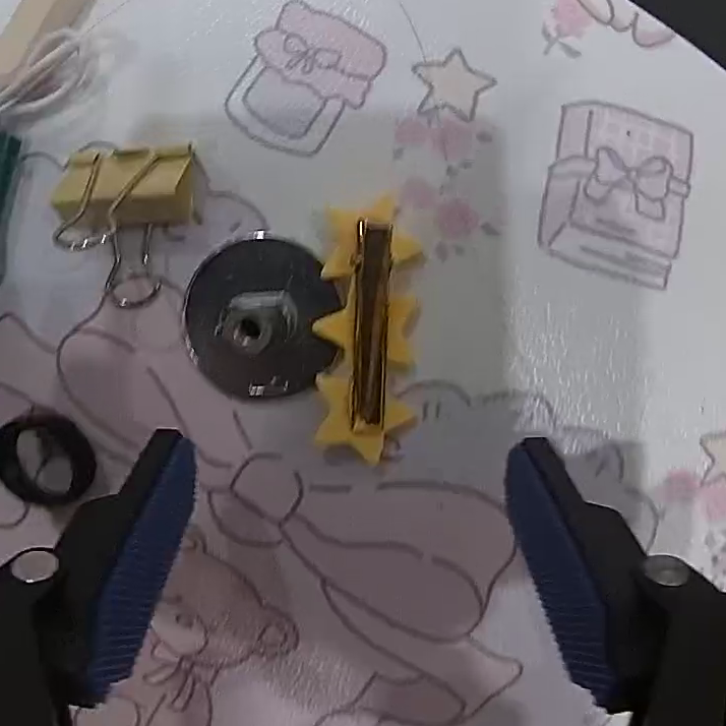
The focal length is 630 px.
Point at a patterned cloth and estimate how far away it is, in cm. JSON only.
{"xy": [348, 716], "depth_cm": 13.5}
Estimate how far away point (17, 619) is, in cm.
6.2
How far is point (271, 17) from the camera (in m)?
0.146
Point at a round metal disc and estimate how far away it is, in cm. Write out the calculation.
Position in the image: (257, 298)
Edge pixels: (263, 236), (263, 398)
Size in the image = 398 − 236 = 162 px
Real size ≈ 3.7 cm
Depth = focal length × real size ÷ size in the image = 630 × 3.7 ÷ 162 = 14.4 cm
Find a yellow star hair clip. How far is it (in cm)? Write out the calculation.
Position in the image: (371, 330)
Edge pixels: (359, 454), (370, 205)
Size in the image = √((370 − 359)² + (454 − 205)²) = 249 px
Real size ≈ 5.5 cm
Depth = focal length × real size ÷ size in the image = 630 × 5.5 ÷ 249 = 13.9 cm
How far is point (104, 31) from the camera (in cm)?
14.9
